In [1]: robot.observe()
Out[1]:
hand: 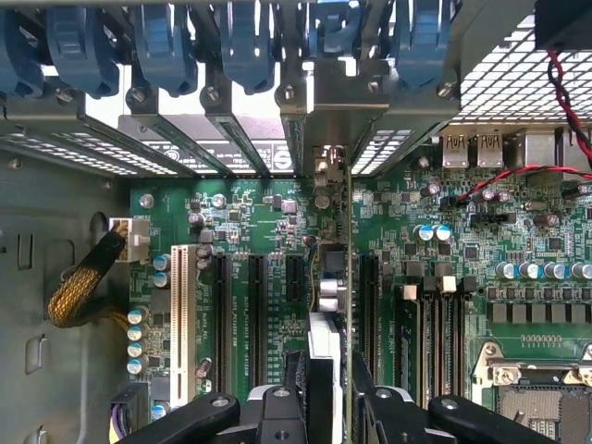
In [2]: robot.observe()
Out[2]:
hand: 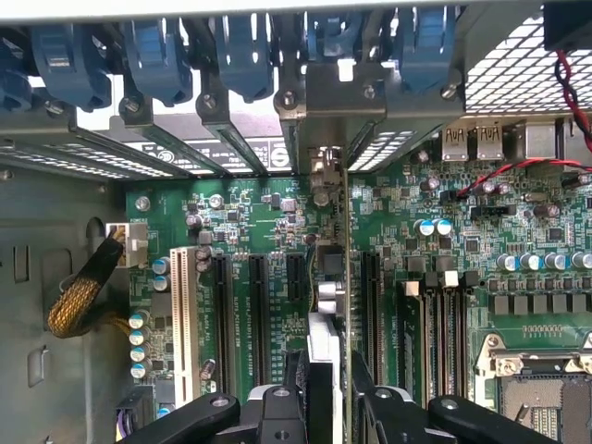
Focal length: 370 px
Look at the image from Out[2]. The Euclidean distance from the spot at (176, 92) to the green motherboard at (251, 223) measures 5 in.
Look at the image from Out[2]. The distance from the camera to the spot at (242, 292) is 8 in.
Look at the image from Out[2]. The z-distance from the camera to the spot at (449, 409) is 4 in.
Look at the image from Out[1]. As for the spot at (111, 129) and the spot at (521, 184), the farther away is the spot at (521, 184).
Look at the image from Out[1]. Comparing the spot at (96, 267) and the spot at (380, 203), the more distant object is the spot at (380, 203).
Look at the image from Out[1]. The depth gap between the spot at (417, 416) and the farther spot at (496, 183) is 4 in.
